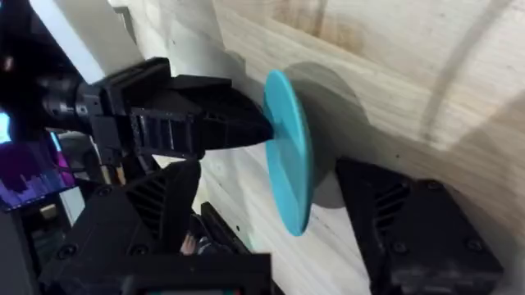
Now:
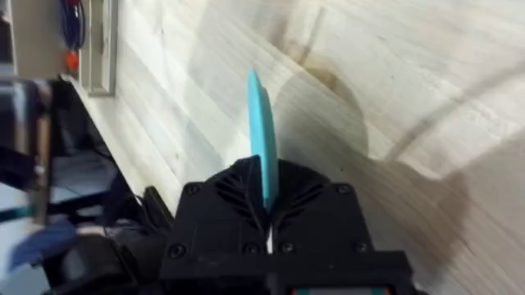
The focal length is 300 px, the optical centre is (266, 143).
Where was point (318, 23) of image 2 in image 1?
out of view
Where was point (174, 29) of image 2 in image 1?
[185, 38]
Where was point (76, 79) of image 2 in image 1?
hidden
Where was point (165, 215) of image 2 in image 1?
[225, 231]
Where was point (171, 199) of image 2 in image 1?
[226, 213]
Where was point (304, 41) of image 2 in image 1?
[315, 3]
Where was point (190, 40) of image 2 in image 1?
[201, 44]
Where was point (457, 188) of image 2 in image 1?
out of view
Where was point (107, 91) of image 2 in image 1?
hidden
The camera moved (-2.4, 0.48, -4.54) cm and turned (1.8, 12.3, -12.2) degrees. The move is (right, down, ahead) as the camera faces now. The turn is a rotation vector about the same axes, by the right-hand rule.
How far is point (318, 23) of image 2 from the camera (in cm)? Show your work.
Same point in image 1: out of view, so can't triangulate
Estimated depth ≈ 22.3 cm
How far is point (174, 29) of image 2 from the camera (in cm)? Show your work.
Same point in image 1: (185, 38)
Lens distortion: small
Without the rotation = (185, 38) rotated by (-1.8, -12.3, 12.2) degrees = (138, 18)
Shift in x = 138 − 174 = -36 px
Pixels from centre = 138 − 266 = -128 px
Depth = (focal length × move right − pixels from centre × move ahead) ÷ shift = (300 × (-2.4) − (-128) × (-4.54)) ÷ (-36) = (-720 − 581.12) ÷ (-36) = -1301.12 ÷ (-36) = 36.1 cm
